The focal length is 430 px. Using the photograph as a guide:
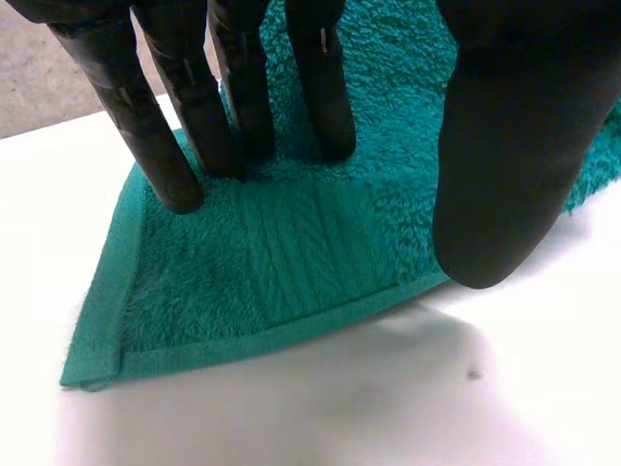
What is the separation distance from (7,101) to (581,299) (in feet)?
2.27

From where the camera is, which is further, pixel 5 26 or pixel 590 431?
pixel 5 26

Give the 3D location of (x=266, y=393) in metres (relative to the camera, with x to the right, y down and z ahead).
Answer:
(-0.022, 0.080, 0.211)

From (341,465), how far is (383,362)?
0.05m

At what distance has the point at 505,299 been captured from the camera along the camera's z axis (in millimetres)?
225

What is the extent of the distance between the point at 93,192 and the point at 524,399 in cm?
38.5

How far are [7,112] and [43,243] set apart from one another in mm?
358

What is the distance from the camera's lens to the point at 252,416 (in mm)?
205

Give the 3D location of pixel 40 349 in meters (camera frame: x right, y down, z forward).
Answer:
(-0.164, 0.071, 0.257)

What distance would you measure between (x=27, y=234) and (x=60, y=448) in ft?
0.68

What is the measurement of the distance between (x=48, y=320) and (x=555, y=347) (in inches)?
11.70

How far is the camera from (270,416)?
0.20 metres

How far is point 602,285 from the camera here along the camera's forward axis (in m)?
0.22

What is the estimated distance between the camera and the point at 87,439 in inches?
8.29

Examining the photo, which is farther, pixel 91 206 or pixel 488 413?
pixel 91 206

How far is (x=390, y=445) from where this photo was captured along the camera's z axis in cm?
18.6

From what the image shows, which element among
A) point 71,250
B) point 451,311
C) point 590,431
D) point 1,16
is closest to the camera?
point 590,431

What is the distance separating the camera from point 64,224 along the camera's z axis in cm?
35.8

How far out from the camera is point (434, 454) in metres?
0.18

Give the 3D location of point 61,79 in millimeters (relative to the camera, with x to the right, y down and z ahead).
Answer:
(-361, -222, 618)

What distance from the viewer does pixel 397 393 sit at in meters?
0.20

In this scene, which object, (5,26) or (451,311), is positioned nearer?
(451,311)

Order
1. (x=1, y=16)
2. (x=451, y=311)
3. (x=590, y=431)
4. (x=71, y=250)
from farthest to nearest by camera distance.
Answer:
1. (x=1, y=16)
2. (x=71, y=250)
3. (x=451, y=311)
4. (x=590, y=431)
